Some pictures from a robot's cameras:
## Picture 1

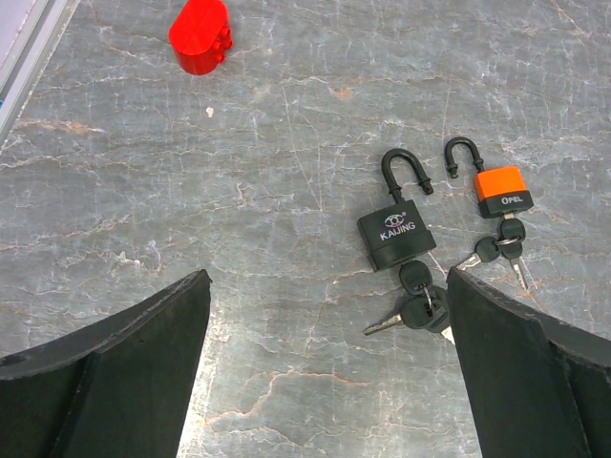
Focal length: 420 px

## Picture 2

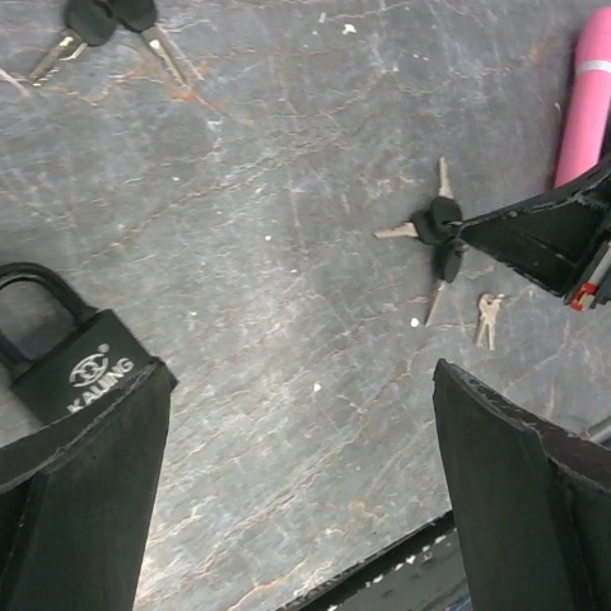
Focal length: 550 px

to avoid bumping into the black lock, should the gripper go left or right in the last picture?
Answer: right
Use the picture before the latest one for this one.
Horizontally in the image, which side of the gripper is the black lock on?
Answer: right
